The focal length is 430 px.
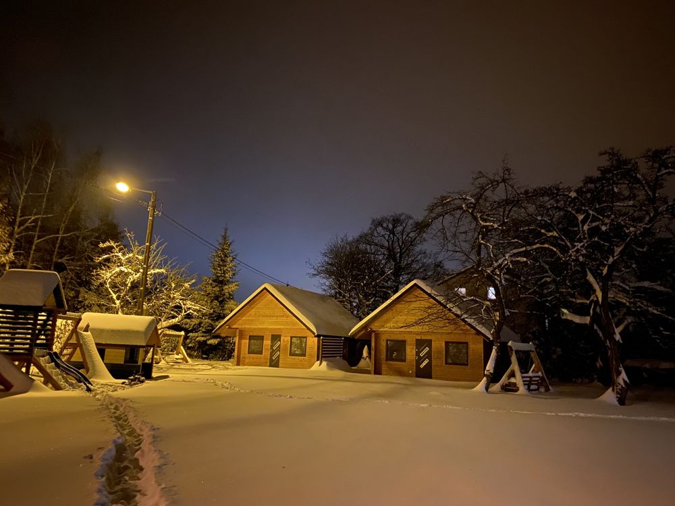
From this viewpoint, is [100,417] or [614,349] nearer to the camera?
[100,417]

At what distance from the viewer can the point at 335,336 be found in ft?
101

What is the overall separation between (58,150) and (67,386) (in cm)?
2161

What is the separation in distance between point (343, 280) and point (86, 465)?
129ft

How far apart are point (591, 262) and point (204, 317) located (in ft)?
111

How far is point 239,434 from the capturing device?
784 centimetres

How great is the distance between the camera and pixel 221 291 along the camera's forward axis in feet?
139

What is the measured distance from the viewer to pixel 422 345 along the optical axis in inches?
1017

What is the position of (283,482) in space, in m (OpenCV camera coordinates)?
(-0.66, 2.82, 5.33)

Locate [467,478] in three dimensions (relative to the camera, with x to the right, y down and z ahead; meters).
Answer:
(1.70, 2.95, 5.66)

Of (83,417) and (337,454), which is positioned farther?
(83,417)

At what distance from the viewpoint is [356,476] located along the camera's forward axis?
5.59 metres

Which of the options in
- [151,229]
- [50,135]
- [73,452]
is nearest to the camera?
[73,452]

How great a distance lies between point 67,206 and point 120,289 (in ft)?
24.3

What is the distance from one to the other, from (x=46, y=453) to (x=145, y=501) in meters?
2.45

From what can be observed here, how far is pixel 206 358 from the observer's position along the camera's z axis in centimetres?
4159

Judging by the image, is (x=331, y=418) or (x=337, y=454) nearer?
(x=337, y=454)

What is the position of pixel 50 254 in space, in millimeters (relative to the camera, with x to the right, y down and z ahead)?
(-22327, 79, 33719)

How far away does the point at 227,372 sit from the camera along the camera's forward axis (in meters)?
23.4

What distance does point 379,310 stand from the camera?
26.6 meters

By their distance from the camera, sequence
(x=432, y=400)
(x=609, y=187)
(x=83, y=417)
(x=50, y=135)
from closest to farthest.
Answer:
1. (x=83, y=417)
2. (x=432, y=400)
3. (x=609, y=187)
4. (x=50, y=135)

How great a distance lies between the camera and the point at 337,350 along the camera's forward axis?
104 feet

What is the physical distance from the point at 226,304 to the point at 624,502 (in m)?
39.7
